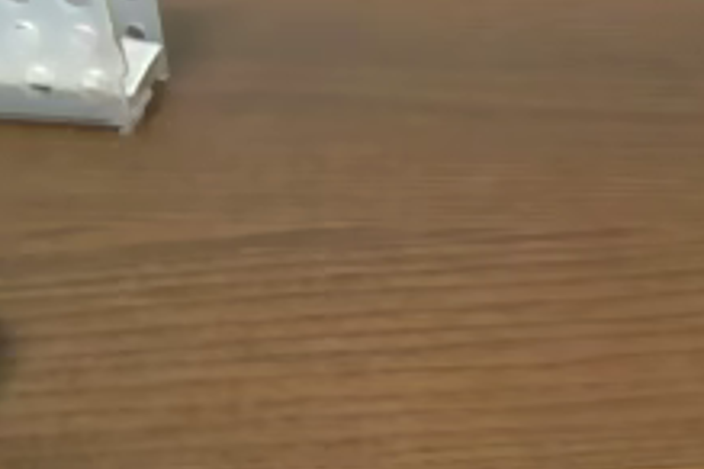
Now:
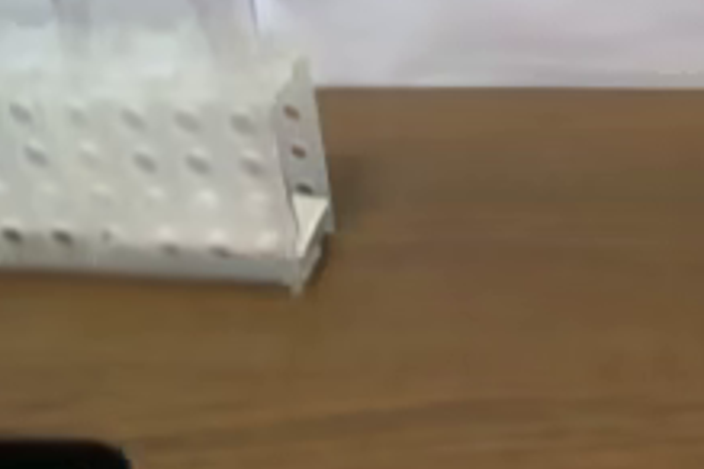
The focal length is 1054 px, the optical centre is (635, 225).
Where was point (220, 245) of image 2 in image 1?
[42, 81]
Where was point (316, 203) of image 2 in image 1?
[148, 47]
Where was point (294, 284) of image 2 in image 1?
[123, 124]
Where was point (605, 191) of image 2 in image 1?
[453, 47]
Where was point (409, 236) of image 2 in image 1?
[248, 83]
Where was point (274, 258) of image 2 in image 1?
[102, 96]
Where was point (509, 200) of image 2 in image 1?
[353, 53]
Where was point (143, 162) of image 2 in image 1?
out of view
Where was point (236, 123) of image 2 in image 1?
out of view
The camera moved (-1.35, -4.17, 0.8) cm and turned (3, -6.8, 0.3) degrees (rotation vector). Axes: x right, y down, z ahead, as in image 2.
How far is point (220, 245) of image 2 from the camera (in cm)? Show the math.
Match in image 1: (42, 81)
Lens distortion: small
Corrected for the turn = (42, 81) rotated by (-3, 6.8, -0.3) degrees = (199, 146)
Shift in y = 146 - 245 = -99 px
Pixels from centre = 146 - 225 = -79 px
Depth = (focal length × move down - pixels from centre × move ahead) / shift = (1054 × (-4.17) - (-79) × 0.8) / (-99) = (-4395.18 - (-63.2)) / (-99) = -4331.98 / (-99) = 43.8 cm
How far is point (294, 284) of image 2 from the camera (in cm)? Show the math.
Match in image 1: (123, 124)
Lens distortion: small
Corrected for the turn = (123, 124) rotated by (-3, 6.8, -0.3) degrees = (271, 185)
Shift in y = 185 - 284 = -99 px
Pixels from centre = 185 - 225 = -40 px
Depth = (focal length × move down - pixels from centre × move ahead) / shift = (1054 × (-4.17) - (-40) × 0.8) / (-99) = (-4395.18 - (-32)) / (-99) = -4363.18 / (-99) = 44.1 cm
